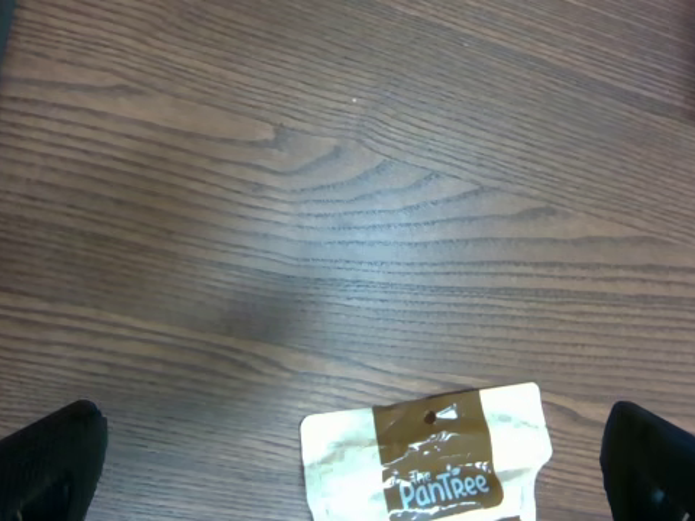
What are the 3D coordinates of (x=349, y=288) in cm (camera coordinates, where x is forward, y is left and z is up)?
(28.0, -0.1, -1.7)

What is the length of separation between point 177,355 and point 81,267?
0.07 metres

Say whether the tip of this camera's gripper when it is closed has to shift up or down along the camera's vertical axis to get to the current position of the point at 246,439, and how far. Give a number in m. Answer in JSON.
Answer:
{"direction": "down", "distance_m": 0.069}

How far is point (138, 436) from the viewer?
10.11 inches

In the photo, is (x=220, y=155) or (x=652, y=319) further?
(x=652, y=319)

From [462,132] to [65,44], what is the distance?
0.750 feet

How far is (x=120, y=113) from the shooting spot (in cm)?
25.3

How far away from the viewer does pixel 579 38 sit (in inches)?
12.21

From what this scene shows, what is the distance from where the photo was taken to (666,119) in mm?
325

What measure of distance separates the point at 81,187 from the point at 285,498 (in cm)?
20.9

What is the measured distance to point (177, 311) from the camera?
10.24 inches

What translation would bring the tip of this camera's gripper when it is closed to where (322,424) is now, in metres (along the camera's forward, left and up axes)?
(0.182, 0.014, -0.063)

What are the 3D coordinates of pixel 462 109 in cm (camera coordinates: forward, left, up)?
(29.4, -7.2, 9.4)

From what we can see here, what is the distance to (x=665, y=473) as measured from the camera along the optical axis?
71mm

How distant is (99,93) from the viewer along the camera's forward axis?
25.0cm

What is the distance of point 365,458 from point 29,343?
0.20 m

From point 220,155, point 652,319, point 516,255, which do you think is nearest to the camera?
point 220,155

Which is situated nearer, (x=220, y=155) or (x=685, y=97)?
(x=220, y=155)

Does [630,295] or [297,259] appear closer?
[297,259]

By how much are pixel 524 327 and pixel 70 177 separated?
282 mm

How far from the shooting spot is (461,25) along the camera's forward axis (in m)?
0.29

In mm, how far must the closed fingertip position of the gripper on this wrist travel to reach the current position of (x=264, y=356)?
183

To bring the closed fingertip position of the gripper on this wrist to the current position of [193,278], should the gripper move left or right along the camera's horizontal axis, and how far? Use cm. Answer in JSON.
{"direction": "left", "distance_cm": 8.5}

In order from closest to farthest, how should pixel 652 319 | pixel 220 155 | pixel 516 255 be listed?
pixel 220 155
pixel 516 255
pixel 652 319

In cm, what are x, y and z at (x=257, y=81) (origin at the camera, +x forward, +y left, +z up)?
(26.7, 5.2, 10.2)

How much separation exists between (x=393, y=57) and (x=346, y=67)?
30 mm

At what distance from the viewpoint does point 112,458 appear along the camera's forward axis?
25.4 centimetres
